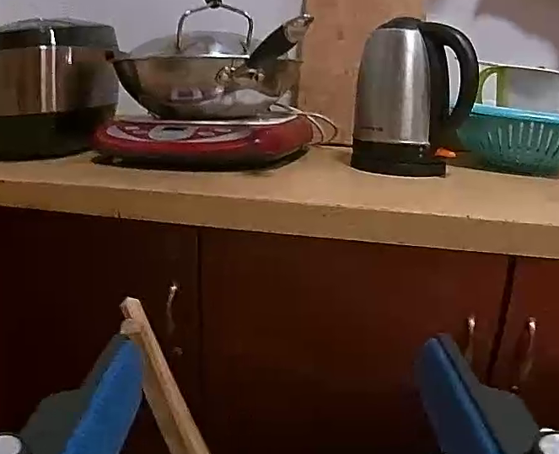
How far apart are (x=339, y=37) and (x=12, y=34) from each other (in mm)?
629

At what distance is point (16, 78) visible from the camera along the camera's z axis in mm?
737

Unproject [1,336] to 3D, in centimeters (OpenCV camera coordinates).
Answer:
(-44.4, 17.7, 73.5)

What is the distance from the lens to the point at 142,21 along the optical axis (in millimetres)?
1125

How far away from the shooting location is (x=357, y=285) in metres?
0.58

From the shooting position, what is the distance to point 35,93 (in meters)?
0.76

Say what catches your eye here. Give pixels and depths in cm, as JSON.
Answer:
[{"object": "teal colander", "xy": [528, 139], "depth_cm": 75.6}, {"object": "red hob", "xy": [203, 135], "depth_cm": 70.7}, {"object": "steel kettle", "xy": [405, 101], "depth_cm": 70.9}, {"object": "lidded wok", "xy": [212, 76], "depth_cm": 73.3}, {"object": "rice cooker", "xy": [43, 88], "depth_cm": 76.2}, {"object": "wooden counter", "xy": [368, 210], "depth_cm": 54.3}]

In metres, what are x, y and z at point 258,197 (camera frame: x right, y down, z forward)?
(-0.023, -0.032, 0.571)

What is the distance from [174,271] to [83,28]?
47.9 cm

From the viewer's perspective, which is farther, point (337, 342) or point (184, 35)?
point (184, 35)

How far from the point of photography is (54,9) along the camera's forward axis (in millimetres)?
1166

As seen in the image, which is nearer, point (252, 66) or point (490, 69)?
point (252, 66)

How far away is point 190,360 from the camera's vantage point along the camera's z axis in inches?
25.77

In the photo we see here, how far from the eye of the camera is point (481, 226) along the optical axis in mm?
517

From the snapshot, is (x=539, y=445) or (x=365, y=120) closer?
(x=539, y=445)

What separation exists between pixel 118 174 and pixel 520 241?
509 millimetres

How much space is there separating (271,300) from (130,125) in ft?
1.17

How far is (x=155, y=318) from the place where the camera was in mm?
652
